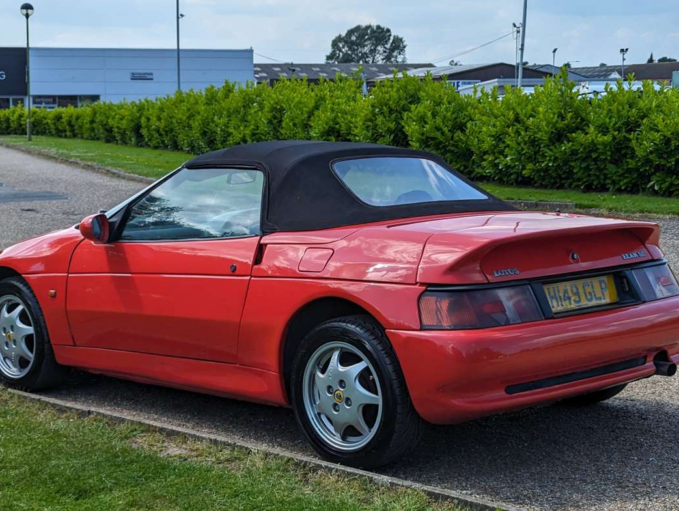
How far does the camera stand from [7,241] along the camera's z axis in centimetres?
1335

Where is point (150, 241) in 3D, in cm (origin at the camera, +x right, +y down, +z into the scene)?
(-103, -8, 566)

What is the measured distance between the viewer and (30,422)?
17.8ft

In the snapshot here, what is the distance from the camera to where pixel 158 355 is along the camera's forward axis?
556cm

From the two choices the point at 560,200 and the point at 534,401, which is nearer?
the point at 534,401

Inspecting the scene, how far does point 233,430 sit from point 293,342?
836 millimetres

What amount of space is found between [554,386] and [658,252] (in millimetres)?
1097

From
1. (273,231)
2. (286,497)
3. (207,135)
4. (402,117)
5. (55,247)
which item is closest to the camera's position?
(286,497)

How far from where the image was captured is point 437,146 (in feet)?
58.0

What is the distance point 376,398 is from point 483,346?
590 mm

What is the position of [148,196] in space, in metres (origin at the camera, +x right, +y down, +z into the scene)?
(-1.08, -0.33, 5.86)

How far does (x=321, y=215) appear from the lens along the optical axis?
5071mm

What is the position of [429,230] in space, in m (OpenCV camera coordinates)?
(0.40, -0.11, 4.67)

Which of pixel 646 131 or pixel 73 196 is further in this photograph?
pixel 73 196

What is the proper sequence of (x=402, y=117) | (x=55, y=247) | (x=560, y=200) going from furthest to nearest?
(x=402, y=117) → (x=560, y=200) → (x=55, y=247)

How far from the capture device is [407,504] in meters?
4.06

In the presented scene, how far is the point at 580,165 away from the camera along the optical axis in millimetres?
15753

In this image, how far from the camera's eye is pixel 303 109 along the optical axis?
21.1 m

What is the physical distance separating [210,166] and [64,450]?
5.62 feet

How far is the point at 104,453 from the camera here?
15.8 ft

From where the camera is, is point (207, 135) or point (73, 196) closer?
point (73, 196)

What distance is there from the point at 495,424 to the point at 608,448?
66 centimetres

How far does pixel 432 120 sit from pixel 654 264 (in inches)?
499
